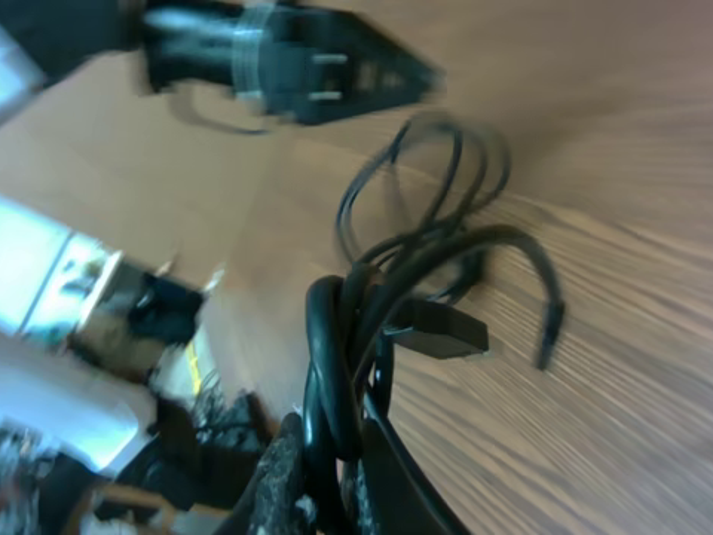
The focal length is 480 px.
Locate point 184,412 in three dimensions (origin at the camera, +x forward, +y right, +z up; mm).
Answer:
(485, -174, -147)

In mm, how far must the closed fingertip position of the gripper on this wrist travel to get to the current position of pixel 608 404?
255

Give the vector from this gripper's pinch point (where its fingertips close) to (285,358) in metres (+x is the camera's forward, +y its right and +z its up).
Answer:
(0.534, -0.090, -0.085)

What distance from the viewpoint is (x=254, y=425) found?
23.16 inches

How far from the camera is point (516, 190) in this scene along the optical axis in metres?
0.428

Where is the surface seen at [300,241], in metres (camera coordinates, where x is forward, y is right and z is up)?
(0.748, -0.087, 0.041)

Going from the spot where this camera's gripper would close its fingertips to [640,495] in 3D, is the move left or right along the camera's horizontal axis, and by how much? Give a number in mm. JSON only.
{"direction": "right", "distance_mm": 155}

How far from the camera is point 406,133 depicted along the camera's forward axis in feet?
2.061

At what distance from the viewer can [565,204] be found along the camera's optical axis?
1.245 feet

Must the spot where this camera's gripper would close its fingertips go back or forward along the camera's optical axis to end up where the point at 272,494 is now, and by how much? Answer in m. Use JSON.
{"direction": "back", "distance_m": 0.032}

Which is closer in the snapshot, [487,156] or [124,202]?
[487,156]

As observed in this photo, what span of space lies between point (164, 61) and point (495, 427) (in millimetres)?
339

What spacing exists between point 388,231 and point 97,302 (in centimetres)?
333.0

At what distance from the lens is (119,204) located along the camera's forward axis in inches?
34.37

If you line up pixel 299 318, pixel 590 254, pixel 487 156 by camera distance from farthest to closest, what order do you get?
pixel 299 318 > pixel 487 156 > pixel 590 254

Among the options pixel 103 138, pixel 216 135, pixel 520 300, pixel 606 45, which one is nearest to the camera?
pixel 520 300

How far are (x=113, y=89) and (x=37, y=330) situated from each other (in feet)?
9.887

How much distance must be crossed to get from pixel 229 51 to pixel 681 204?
0.301m

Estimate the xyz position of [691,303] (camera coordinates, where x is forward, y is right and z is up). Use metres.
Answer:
(0.279, 0.193, -0.021)

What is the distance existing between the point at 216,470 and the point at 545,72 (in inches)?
20.02

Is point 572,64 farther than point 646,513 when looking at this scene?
Yes

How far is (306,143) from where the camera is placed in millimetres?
911

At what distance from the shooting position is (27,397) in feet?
1.255

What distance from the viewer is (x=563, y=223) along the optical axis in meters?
0.373

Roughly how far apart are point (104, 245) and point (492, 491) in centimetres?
81.2

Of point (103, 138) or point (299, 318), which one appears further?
point (103, 138)

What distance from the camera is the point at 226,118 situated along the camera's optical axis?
92.0cm
